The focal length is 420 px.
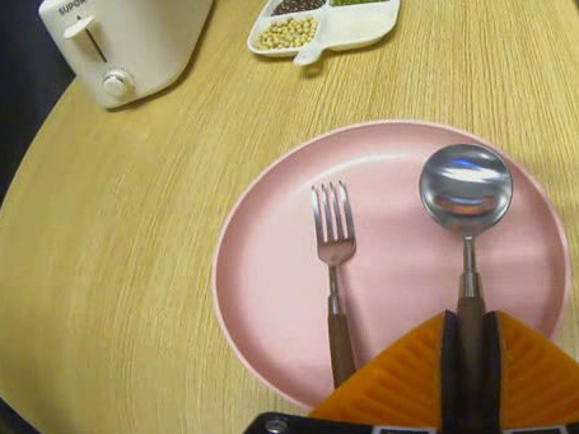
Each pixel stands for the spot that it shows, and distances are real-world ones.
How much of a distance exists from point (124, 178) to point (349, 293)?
0.759 feet

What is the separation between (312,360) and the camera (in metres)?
0.212

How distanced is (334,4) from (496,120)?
0.750 feet

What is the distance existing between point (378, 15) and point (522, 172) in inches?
9.17

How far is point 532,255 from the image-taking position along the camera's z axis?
0.634 ft

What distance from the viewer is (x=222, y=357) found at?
0.239 metres

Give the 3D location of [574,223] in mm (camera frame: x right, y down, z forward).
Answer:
(161, 9, 199)

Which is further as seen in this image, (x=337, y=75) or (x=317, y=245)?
(x=337, y=75)

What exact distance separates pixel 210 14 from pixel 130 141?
227mm

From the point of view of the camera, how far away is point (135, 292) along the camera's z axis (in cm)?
28.4

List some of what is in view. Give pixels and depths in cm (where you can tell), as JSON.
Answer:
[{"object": "pink plate", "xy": [271, 274], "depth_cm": 24.5}, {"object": "fork", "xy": [335, 261], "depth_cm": 23.4}, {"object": "white toaster", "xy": [129, 9]}, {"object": "spoon", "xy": [466, 191]}, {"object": "round wooden table", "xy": [93, 287]}]

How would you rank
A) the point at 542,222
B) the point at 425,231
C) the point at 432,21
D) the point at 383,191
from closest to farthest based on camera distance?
the point at 542,222
the point at 425,231
the point at 383,191
the point at 432,21

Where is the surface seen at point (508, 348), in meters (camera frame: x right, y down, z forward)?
(0.060, 0.048, 0.108)

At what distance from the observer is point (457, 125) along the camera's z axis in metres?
0.263

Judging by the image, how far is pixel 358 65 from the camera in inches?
12.90

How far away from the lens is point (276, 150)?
0.303 meters

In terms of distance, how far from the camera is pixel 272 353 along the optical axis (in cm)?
22.0

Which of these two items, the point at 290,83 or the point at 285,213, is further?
the point at 290,83
